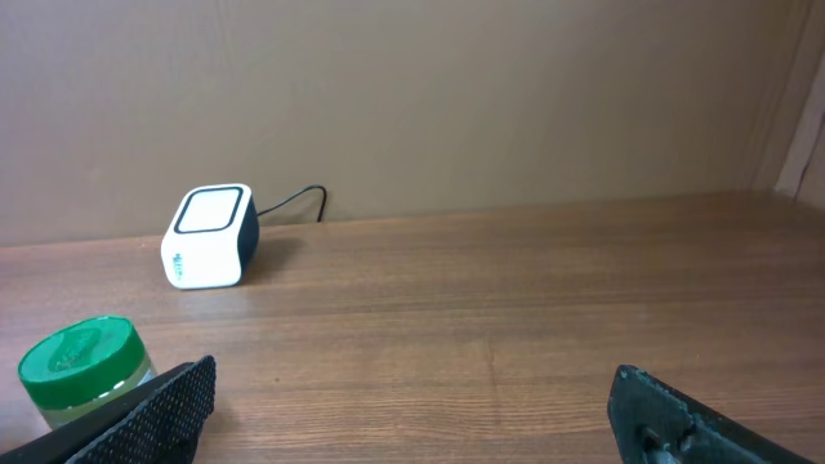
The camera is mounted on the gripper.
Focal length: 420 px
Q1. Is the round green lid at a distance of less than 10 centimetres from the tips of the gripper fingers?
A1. No

